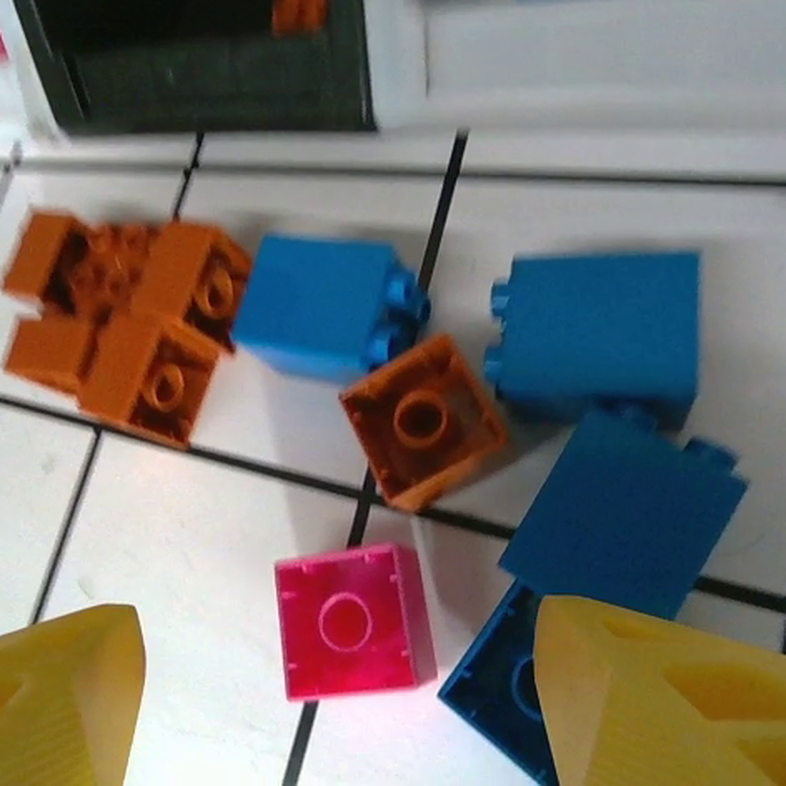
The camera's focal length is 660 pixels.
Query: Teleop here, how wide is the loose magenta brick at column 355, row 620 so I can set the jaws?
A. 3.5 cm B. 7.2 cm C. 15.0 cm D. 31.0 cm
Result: A.
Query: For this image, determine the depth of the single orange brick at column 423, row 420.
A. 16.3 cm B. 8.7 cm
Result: A.
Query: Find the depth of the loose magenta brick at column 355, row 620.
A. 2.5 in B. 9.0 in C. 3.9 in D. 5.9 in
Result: D.
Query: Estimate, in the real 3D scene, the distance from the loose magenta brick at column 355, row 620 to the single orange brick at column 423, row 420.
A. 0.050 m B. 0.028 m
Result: A.
